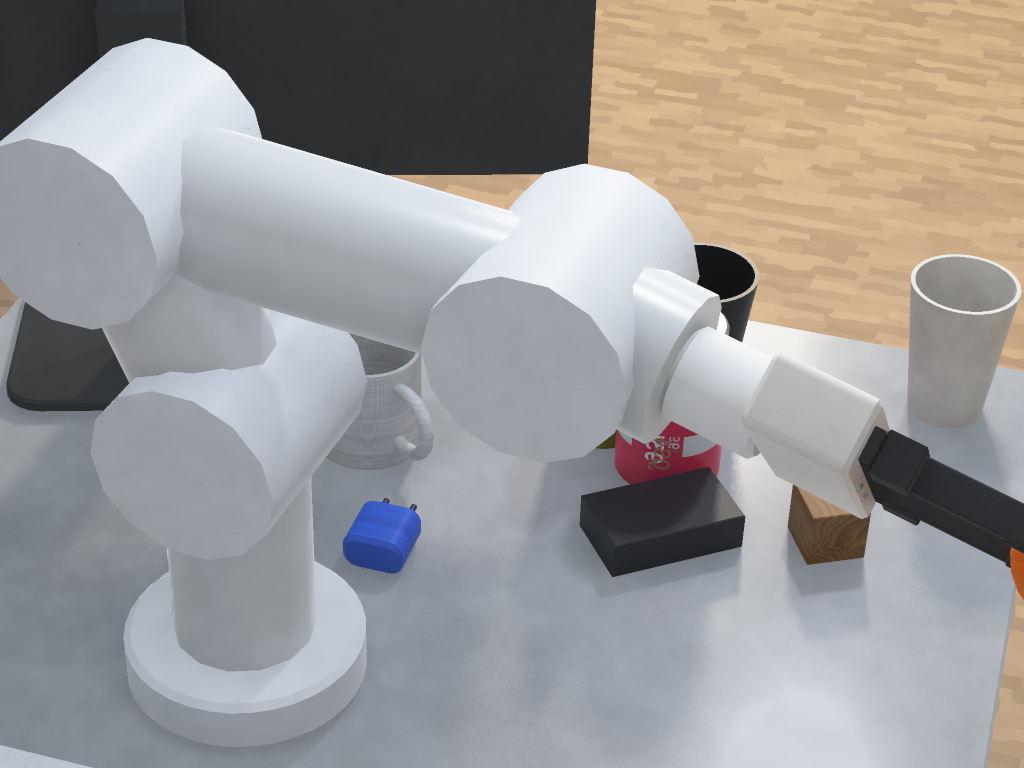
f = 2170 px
What depth does the camera see the cup seen at x=956, y=338 at? (Unit: cm) 147 centimeters
What depth does the camera see the box seen at x=661, y=521 at? (Unit: cm) 139 centimeters
What depth does the camera see the charger seen at x=382, y=536 at? (Unit: cm) 137 centimeters
What depth does the camera see point x=452, y=146 at? (Unit: cm) 150 centimeters
What depth does the camera see the cube seen at x=825, y=529 at? (Unit: cm) 139 centimeters
What depth does the camera see point x=749, y=260 at? (Unit: cm) 153 centimeters
Point x=307, y=606 — depth? (Unit: cm) 126 centimeters
How far is point x=504, y=198 from where the picture was taken? (Unit: cm) 296 centimeters
